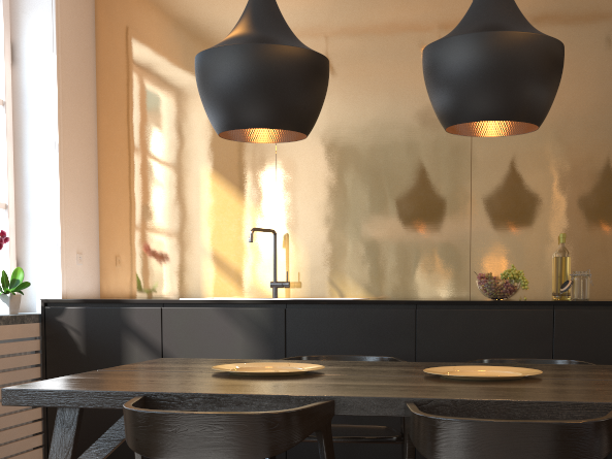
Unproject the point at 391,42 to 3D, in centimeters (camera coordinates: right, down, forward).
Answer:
(46, -99, 506)

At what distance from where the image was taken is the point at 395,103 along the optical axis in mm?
5030

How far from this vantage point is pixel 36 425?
4.60 m

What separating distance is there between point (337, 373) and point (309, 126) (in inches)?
29.9

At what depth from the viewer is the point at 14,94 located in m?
5.03

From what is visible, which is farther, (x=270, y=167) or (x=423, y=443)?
(x=270, y=167)

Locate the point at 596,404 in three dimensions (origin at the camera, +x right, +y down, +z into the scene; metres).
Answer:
(0.68, 0.40, 2.06)

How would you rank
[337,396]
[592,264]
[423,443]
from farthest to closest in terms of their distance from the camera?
1. [592,264]
2. [337,396]
3. [423,443]

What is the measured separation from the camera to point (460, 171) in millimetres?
4922

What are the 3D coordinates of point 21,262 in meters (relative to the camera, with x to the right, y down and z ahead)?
(-1.51, 0.18, 4.97)

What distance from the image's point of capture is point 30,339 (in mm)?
4886

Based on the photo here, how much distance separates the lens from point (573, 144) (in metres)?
4.79

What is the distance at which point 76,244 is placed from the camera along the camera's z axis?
512 cm

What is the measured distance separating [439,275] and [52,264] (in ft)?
6.76

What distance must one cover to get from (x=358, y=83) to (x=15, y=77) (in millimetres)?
1805

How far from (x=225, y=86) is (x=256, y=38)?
0.16 meters

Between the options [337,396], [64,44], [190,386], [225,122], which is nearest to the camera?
[337,396]

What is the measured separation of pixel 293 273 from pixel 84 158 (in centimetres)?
133

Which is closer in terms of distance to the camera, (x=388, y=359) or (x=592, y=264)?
(x=388, y=359)

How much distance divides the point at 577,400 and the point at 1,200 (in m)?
13.7

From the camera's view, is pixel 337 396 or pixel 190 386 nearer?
pixel 337 396

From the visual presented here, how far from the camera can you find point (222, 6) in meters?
5.29

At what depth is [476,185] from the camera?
490 cm
